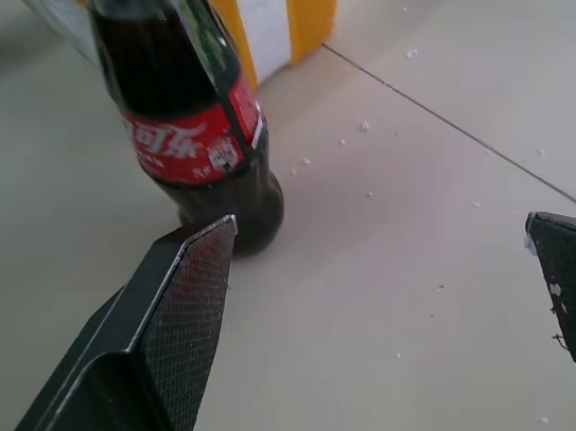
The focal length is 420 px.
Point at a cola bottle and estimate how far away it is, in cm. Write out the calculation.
Location: (181, 92)
Edges: (123, 120), (242, 70)
Apparent size = √((242 - 123)² + (120 - 70)²) = 129 px
Physical size ≈ 4.9 cm
Depth = focal length · physical size / apparent size = 420 · 4.9 / 129 = 16.0 cm
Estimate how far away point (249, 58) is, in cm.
27.8
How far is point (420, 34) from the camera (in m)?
0.346
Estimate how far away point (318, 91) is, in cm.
32.2
